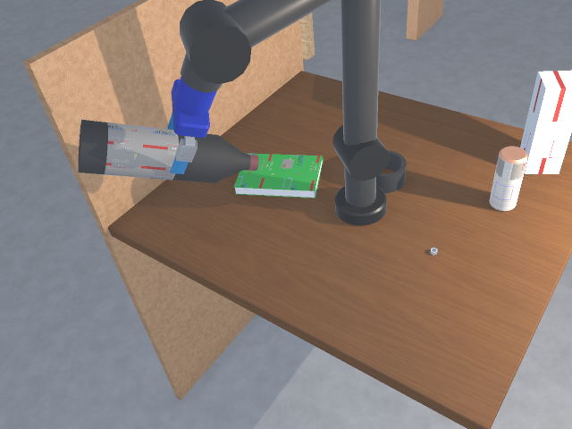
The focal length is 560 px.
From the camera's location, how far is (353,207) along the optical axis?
1.161 m

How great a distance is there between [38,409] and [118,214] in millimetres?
909

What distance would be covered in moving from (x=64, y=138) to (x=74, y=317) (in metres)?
1.149

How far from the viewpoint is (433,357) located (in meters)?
0.929

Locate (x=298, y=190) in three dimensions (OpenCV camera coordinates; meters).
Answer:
(0.027, -0.053, 1.242)

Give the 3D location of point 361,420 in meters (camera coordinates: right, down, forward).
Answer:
(0.223, 0.608, 1.648)

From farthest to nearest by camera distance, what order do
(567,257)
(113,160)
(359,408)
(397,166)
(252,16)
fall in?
(359,408), (397,166), (567,257), (113,160), (252,16)

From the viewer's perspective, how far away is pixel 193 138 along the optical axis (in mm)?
876

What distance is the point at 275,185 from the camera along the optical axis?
1258 mm

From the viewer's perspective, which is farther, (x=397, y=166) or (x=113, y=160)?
(x=397, y=166)

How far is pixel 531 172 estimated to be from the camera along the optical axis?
4.038 feet

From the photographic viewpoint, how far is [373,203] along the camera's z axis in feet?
3.822

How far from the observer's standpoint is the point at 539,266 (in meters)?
1.045

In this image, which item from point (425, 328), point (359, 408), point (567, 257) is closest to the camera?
point (425, 328)

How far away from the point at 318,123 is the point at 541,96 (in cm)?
54.5

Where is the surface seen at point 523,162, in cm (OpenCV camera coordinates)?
(45.5, -10.0, 107.0)

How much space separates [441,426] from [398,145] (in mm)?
840

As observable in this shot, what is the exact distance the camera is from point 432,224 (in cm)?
115.2

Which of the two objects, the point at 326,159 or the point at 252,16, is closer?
the point at 252,16

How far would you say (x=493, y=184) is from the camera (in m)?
1.138

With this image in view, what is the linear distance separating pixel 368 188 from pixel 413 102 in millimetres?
469

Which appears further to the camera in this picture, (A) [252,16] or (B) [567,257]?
(B) [567,257]

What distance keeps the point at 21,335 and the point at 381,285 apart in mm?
1507
